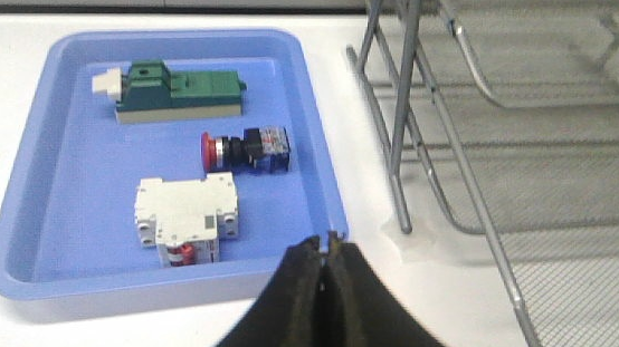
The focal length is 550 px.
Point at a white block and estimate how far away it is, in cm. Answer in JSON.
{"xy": [187, 218], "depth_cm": 41.0}
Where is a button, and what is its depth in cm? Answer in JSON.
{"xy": [247, 147], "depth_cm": 47.9}
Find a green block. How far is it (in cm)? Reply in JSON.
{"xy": [180, 93], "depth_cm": 51.9}
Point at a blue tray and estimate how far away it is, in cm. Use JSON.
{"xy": [75, 100], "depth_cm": 54.1}
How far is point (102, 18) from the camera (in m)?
0.650
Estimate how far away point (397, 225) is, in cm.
47.4
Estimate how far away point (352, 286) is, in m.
0.097
